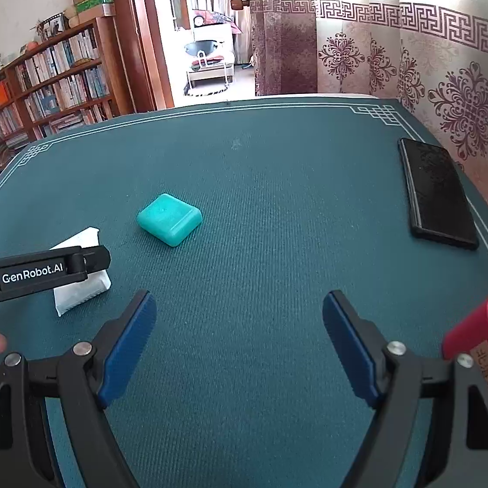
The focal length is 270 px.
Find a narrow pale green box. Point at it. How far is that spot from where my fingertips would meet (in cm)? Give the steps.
Where the fingertips would meet: pixel (241, 297), depth ≈ 12.9 cm
Narrow pale green box: pixel (168, 217), depth ≈ 22.1 cm
Ahead = object depth - fingertip depth = 22.1 - 12.9 = 9.2 cm
Right of the fingertips ≈ -6.1 cm
Down from the fingertips ≈ -4.2 cm
Distance = √(ahead² + right² + down²) = √(9.2² + (-6.1)² + (-4.2)²) = 11.8 cm
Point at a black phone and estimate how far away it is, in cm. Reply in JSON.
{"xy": [440, 215], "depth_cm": 19.8}
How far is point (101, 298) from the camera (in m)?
0.189
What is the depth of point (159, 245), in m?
0.222
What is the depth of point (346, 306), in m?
0.096
